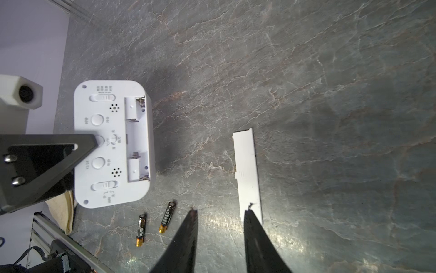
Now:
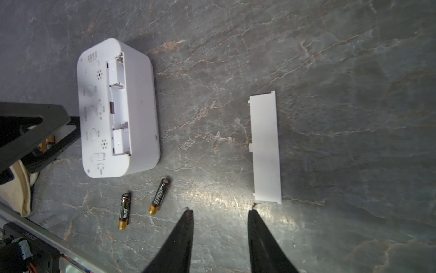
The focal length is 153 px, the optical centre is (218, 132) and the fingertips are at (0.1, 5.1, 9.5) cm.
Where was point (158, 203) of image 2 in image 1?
[165, 223]
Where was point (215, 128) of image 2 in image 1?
[209, 158]
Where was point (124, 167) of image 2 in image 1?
[144, 191]
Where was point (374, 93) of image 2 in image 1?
[328, 128]
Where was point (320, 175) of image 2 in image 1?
[292, 199]
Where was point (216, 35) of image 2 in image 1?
[208, 86]
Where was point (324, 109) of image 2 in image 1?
[290, 142]
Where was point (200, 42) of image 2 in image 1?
[197, 92]
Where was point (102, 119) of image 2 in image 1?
[116, 149]
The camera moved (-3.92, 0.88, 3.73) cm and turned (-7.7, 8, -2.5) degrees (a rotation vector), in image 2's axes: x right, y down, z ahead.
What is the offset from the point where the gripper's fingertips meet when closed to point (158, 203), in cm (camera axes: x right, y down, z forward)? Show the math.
In image 1: (165, 223)
Lens distortion: small
Without the rotation = (165, 223) rotated by (7.7, -8, 2.5) degrees = (141, 199)
Shift in x = 141 - 158 = -17 px
Pixels from centre = 141 - 218 = -77 px
Depth = (focal length * move right - pixels from centre * move ahead) / shift = (153 * (-3.92) - (-77) * 3.73) / (-17) = (-599.76 - (-287.21)) / (-17) = -312.55 / (-17) = 18.4 cm
Right of the camera ≈ -7.4 cm
Down from the camera ≈ 7.9 cm
Offset = (right, down, depth) - fingertips = (-7.4, 7.9, 18.4) - (0.1, 5.1, 9.5) = (-7.5, 2.8, 8.9) cm
Between the fingers? no
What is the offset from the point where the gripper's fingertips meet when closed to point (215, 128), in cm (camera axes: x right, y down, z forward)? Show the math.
In image 1: (209, 158)
Lens distortion: small
Without the rotation = (209, 158) rotated by (7.7, -8, 2.5) degrees = (187, 137)
Shift in x = 187 - 215 = -28 px
Pixels from centre = 187 - 218 = -31 px
Depth = (focal length * move right - pixels from centre * move ahead) / shift = (153 * (-3.92) - (-31) * 3.73) / (-28) = (-599.76 - (-115.63)) / (-28) = -484.13 / (-28) = 17.3 cm
Right of the camera = (x - centre x) * depth / focal length = (215 - 218) * 17.3 / 153 = -0.3 cm
Down from the camera = (y - centre y) * depth / focal length = (128 - 132) * 17.3 / 153 = -0.5 cm
Offset = (right, down, depth) - fingertips = (-0.3, -0.5, 17.3) - (0.1, 5.1, 9.5) = (-0.4, -5.6, 7.8) cm
Between the fingers? no
